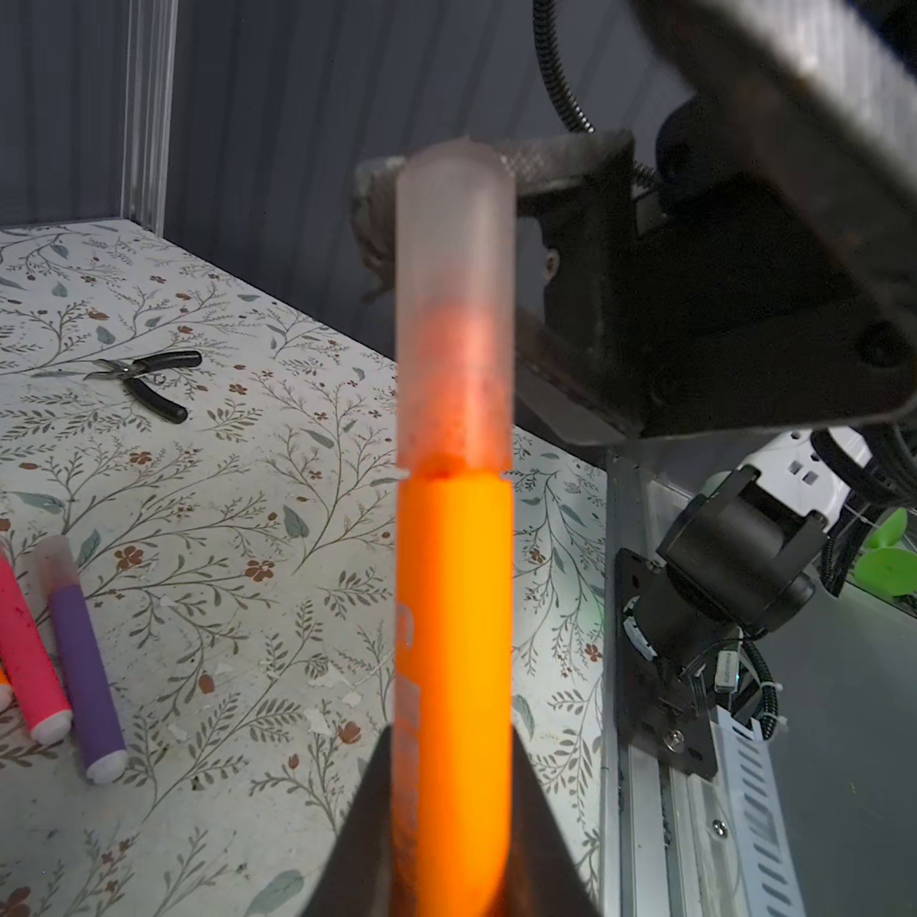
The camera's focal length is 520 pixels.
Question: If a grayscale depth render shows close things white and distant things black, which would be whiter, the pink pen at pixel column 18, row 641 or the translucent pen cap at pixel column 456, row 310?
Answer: the translucent pen cap

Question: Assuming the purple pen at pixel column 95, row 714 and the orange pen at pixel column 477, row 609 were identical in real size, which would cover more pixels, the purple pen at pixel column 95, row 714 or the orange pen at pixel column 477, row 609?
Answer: the orange pen

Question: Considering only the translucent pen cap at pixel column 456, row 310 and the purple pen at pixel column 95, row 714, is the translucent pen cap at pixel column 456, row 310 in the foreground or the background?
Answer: the foreground

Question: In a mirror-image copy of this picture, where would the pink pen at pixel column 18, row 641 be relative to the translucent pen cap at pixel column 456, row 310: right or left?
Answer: right

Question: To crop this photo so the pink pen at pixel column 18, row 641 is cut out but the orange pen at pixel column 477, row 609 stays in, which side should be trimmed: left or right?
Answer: left

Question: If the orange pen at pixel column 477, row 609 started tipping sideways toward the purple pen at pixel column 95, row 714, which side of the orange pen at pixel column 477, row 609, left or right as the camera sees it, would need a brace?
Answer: left

